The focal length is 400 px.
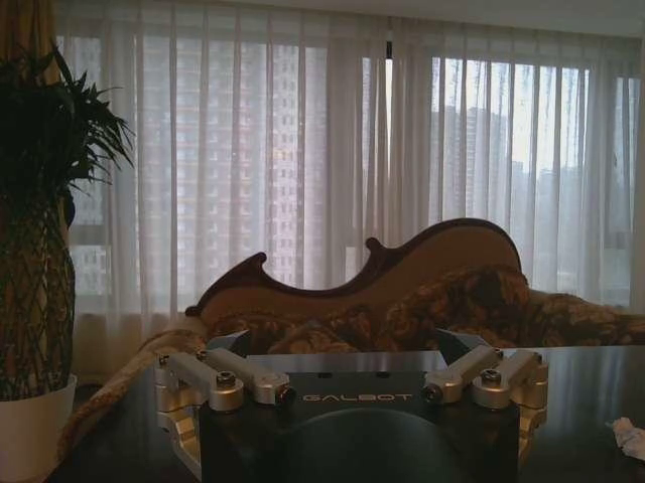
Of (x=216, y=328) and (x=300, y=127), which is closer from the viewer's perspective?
(x=216, y=328)

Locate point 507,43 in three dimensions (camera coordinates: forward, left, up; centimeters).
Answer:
(265.6, -124.1, 137.5)

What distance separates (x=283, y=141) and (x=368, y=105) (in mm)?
596

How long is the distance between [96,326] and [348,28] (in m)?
2.401

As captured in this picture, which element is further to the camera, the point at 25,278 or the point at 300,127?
the point at 300,127

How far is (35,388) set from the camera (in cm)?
160.9

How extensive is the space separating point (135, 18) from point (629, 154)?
336.8cm

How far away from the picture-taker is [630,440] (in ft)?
1.328

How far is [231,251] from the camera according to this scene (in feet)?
7.995

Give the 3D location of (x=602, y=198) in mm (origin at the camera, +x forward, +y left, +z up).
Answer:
(2813, -1992, 346)

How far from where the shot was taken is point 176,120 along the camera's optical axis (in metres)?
2.357

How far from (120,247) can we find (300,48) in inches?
64.22

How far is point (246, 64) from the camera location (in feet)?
7.867

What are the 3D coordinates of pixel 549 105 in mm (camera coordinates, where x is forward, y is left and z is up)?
(2715, -1560, 981)

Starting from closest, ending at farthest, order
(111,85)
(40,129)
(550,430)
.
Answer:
(550,430)
(40,129)
(111,85)

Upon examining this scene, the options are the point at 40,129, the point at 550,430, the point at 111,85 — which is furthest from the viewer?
the point at 111,85

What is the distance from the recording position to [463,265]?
195.1 cm

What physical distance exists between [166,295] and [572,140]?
9.533 feet

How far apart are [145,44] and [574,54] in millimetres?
2819

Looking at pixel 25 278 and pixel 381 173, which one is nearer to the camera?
pixel 25 278

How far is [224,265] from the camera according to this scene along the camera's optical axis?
2420 mm

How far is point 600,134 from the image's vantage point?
2780 mm

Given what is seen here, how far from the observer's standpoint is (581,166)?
2.768 metres
